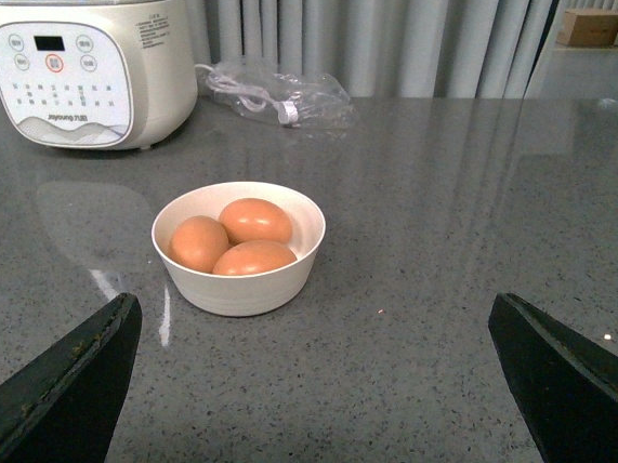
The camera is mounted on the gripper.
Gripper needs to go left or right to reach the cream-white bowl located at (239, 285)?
left

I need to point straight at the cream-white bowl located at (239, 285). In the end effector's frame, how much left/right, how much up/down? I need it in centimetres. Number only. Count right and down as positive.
(-2.8, 9.7)

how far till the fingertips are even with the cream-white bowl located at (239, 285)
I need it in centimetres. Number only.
12.2

